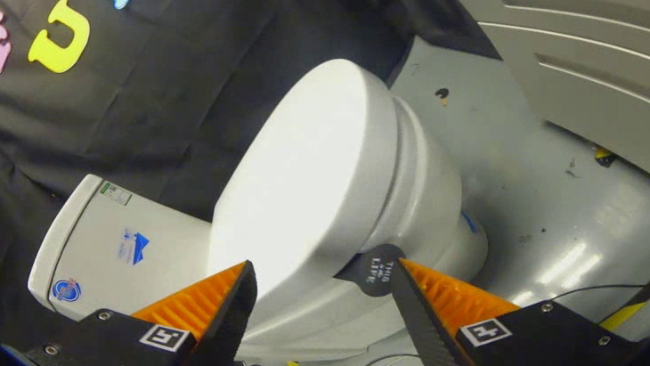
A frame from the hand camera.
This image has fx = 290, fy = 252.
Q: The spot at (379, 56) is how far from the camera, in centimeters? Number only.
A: 103
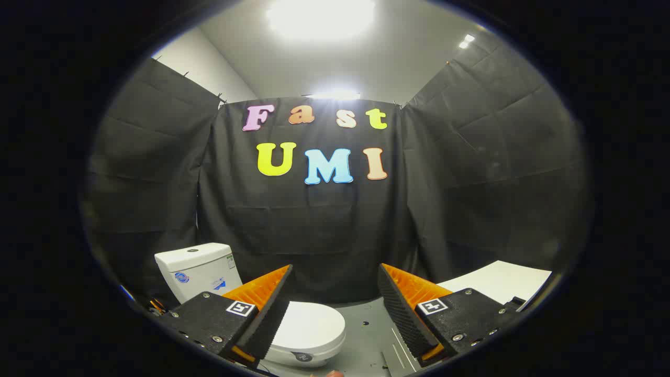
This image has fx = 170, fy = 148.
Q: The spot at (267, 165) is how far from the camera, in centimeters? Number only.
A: 125
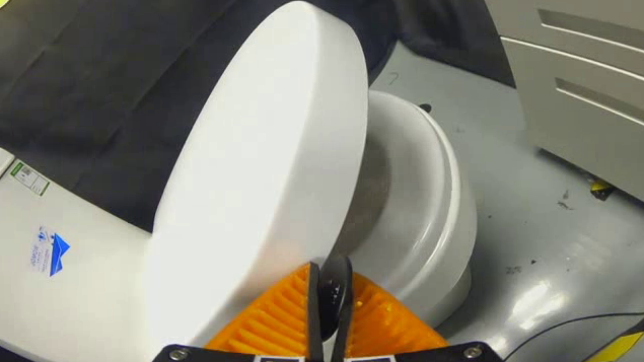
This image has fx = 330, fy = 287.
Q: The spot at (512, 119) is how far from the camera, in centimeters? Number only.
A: 65
